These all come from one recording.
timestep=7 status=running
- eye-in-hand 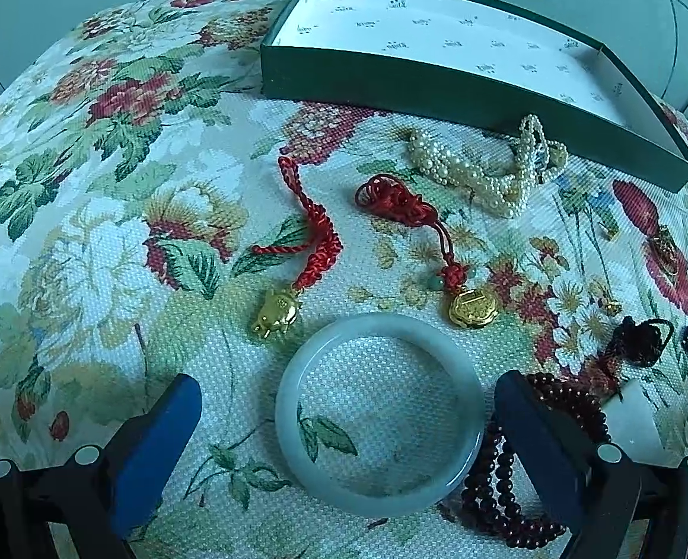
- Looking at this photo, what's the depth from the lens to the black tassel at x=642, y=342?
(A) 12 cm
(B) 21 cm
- A
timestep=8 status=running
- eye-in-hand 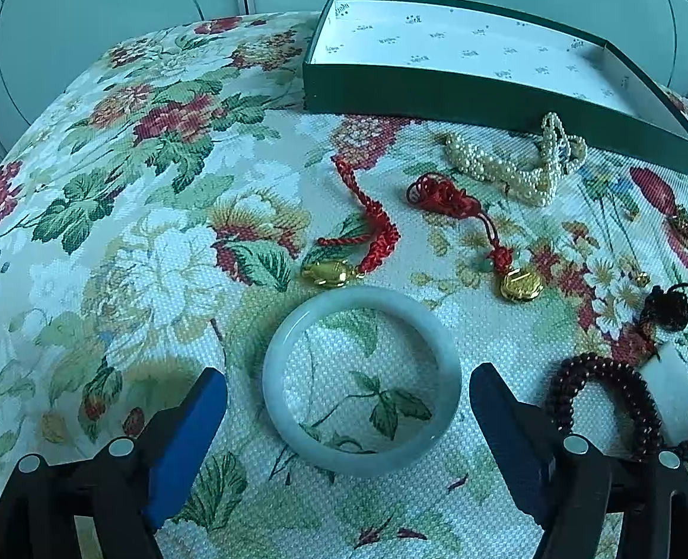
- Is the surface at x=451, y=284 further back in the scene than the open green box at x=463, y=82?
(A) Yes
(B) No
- B
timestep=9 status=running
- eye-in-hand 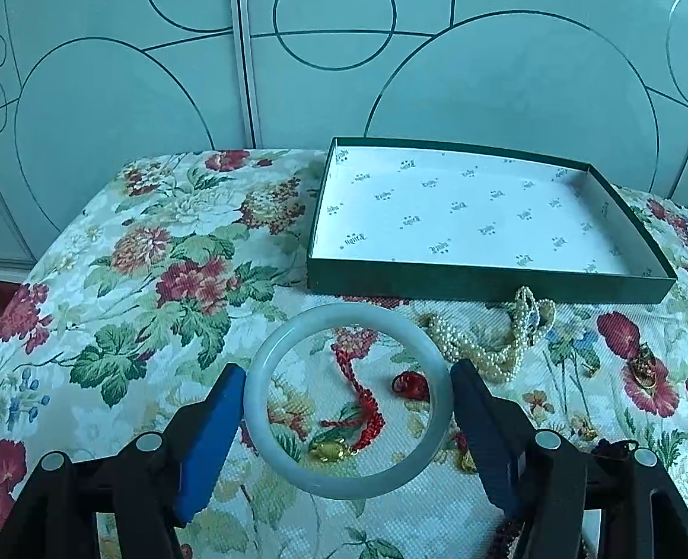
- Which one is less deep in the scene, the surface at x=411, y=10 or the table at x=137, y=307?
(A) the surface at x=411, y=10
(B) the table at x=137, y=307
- B
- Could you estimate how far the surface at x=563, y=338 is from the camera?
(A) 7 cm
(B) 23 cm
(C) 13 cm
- B
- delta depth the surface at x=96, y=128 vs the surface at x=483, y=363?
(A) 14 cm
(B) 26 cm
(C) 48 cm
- B
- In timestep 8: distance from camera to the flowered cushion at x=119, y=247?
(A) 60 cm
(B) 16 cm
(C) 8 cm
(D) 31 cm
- B
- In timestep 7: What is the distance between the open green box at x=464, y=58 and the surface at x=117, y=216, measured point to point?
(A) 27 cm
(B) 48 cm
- A
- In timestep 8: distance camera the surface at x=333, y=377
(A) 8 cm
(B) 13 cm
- B
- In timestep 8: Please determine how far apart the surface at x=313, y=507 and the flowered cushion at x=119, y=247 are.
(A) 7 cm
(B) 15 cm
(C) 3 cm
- B
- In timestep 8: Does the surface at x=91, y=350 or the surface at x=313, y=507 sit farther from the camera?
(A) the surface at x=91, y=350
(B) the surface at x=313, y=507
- A
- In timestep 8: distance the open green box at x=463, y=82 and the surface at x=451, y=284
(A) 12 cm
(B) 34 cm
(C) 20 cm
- A
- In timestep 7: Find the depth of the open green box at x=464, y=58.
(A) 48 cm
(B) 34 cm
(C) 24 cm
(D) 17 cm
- C
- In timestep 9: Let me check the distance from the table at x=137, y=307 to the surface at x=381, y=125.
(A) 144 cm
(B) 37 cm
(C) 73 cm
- B
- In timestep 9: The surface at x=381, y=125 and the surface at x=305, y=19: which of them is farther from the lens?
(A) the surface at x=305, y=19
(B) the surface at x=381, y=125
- B
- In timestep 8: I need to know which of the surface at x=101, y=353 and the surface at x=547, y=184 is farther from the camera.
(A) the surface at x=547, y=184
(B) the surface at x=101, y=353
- A
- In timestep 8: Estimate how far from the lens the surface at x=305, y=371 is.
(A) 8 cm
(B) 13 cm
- B
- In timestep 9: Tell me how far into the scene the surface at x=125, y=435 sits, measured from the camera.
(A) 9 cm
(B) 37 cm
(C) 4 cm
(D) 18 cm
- D
